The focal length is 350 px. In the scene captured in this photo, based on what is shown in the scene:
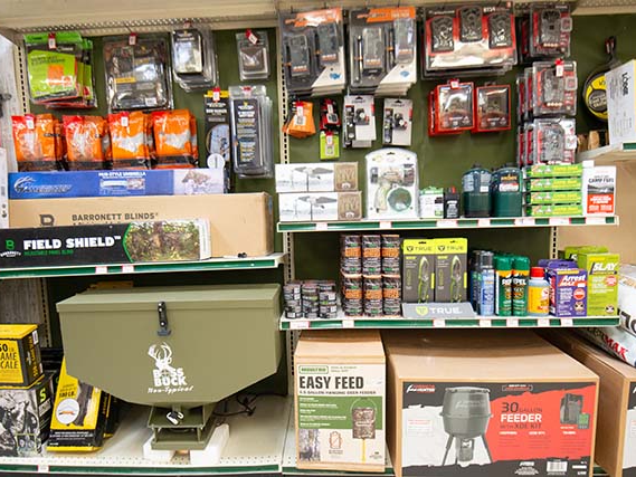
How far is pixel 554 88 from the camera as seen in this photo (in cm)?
175

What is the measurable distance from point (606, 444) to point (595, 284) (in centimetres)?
66

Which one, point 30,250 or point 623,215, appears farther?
point 623,215

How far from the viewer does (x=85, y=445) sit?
5.16 ft

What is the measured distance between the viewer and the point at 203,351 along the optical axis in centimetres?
147

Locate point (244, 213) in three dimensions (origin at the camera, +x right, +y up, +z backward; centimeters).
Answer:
(-34, 11, -161)

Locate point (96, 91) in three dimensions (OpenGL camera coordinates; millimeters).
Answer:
(-1264, 841, -1964)

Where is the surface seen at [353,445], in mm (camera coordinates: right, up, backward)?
(149, -870, -1473)

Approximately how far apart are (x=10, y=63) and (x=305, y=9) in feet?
5.55

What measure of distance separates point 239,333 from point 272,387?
82cm

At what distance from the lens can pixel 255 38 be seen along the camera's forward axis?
6.09 ft

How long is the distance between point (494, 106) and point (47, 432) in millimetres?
2736

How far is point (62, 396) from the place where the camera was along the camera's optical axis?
161 centimetres

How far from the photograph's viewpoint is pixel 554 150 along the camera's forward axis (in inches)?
68.5

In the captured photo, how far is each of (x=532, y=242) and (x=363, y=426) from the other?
1.37 m

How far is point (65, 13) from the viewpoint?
6.03 feet

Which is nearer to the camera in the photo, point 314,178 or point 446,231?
point 314,178

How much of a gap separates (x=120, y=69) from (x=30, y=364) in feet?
5.10

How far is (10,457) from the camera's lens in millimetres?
1556

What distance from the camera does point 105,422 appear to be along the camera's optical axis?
64.7 inches

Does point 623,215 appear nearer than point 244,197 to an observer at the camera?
No
